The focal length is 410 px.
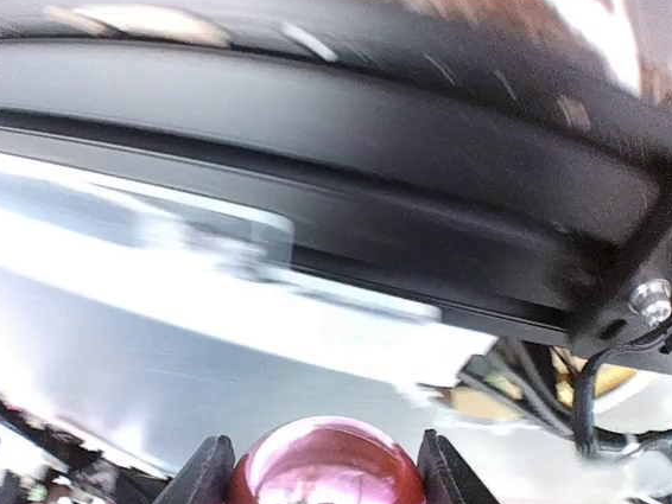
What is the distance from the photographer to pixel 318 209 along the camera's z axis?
0.104 metres

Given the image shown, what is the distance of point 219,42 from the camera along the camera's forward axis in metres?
0.078

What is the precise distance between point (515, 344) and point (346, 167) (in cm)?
9.0

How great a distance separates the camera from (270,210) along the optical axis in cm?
10.7

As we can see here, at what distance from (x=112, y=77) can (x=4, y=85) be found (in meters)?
0.047

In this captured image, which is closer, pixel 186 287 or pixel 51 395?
pixel 186 287

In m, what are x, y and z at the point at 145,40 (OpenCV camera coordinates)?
(-0.044, -0.050, 0.079)

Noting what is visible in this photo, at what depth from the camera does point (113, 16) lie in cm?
7.5

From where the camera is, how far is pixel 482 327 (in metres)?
0.126

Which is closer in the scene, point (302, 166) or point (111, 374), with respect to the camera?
point (302, 166)

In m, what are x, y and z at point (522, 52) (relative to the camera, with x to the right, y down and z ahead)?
(0.037, -0.039, 0.068)

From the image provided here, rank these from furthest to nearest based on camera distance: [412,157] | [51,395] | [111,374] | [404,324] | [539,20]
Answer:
1. [51,395]
2. [111,374]
3. [404,324]
4. [412,157]
5. [539,20]

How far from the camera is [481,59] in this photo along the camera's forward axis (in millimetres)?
72

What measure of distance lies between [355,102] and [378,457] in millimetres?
76

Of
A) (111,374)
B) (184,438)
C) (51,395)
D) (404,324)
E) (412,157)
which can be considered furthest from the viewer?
(51,395)

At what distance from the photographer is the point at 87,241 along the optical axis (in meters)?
0.130

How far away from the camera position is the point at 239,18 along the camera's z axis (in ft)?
0.241

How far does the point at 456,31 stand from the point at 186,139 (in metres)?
0.070

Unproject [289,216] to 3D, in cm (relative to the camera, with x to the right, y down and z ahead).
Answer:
(-1.2, -0.9, 10.7)

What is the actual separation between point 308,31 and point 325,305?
3.25 inches

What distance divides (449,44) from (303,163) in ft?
0.149

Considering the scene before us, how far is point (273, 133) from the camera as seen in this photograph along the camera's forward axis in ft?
0.299

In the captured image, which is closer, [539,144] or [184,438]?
[539,144]
